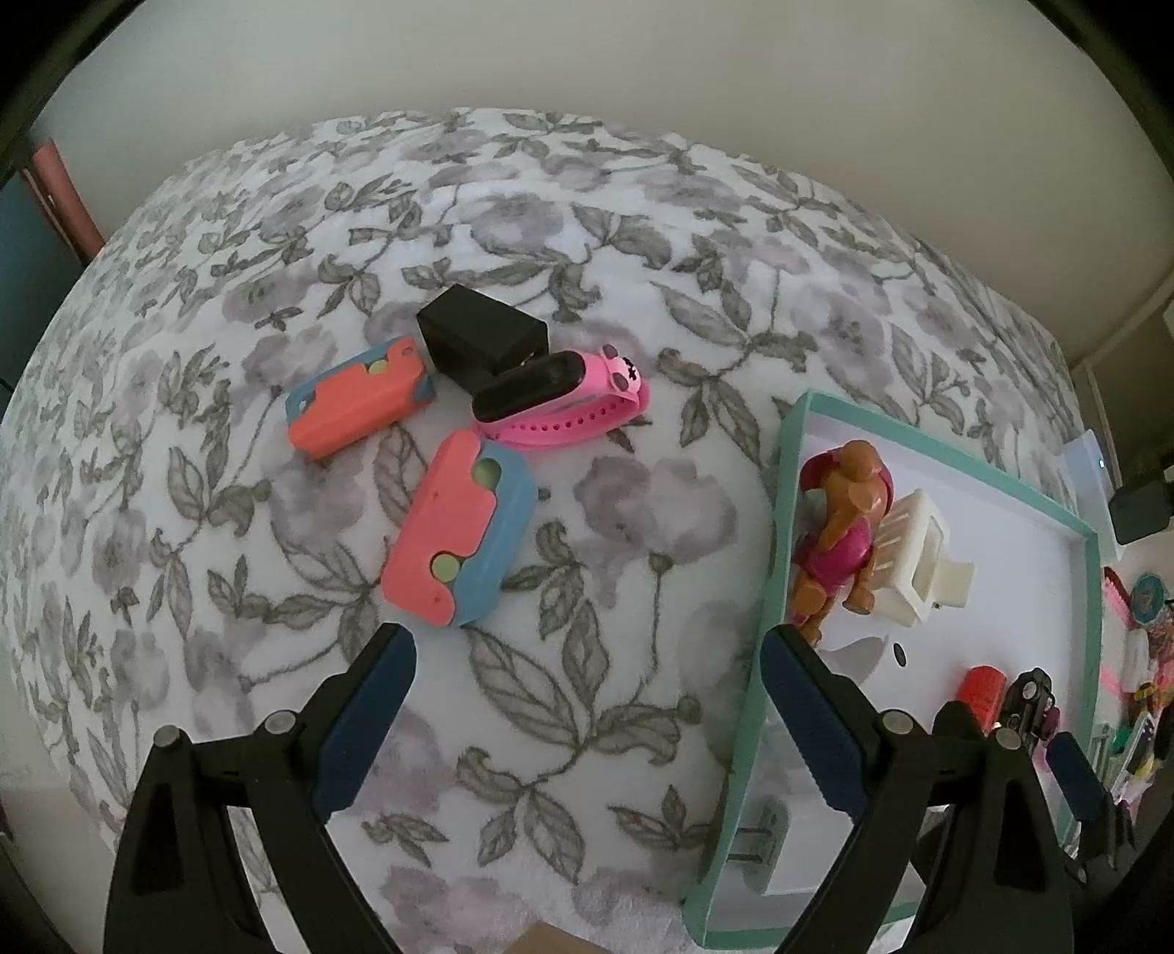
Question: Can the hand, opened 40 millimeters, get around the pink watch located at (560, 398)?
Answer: no

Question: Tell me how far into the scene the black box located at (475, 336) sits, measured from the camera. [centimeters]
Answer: That's 16.0 centimeters.

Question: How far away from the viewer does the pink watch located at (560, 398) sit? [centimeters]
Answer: The depth is 14.5 centimeters.

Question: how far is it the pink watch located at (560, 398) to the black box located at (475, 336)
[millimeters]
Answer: About 47 millimeters apart.

